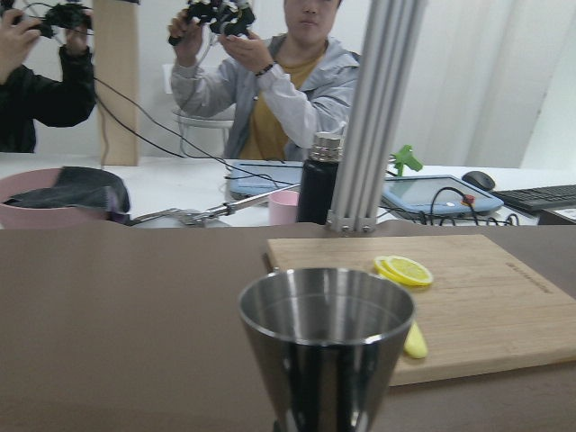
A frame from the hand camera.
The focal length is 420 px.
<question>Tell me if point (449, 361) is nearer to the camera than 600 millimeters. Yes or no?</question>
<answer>yes</answer>
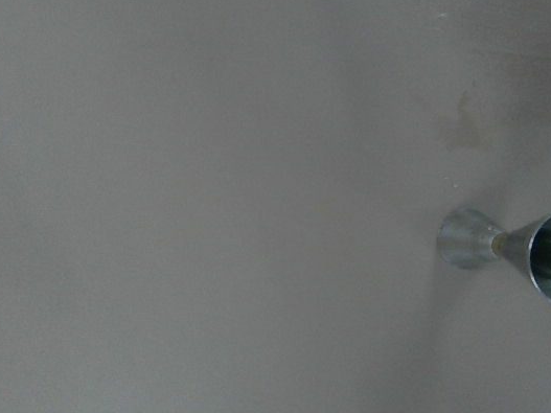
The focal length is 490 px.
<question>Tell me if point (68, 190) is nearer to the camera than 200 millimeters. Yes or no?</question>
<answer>no</answer>
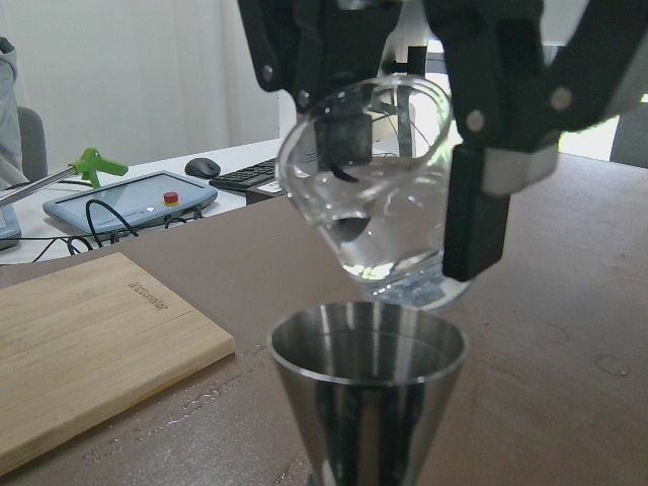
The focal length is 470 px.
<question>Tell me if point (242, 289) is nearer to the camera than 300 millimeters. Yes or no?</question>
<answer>no</answer>
